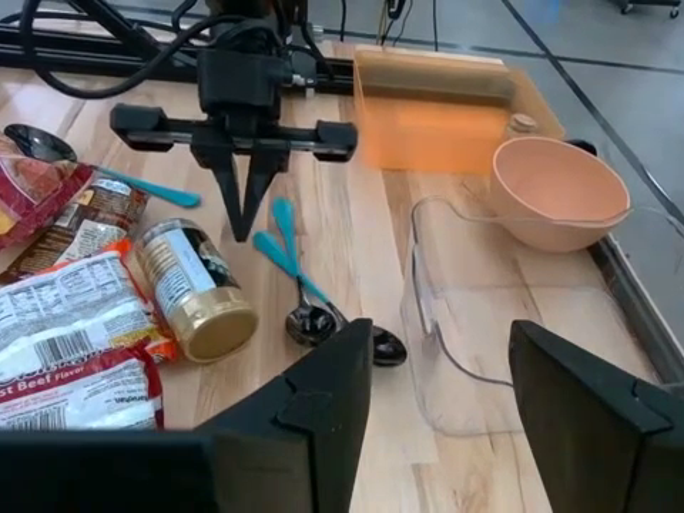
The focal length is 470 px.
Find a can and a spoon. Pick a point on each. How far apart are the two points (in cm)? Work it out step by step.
Can: at (207, 311), depth ≈ 32.9 cm
Spoon: at (43, 147), depth ≈ 45.3 cm
Offset across the image ≈ 26.1 cm
Depth offset = 45.3 - 32.9 = 12.4 cm
Total distance = √(offset across the image² + depth offset²) = √(26.1² + 12.4²) = 28.9 cm
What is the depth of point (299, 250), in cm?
45.9
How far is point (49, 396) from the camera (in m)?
0.274
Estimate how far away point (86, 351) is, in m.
0.316
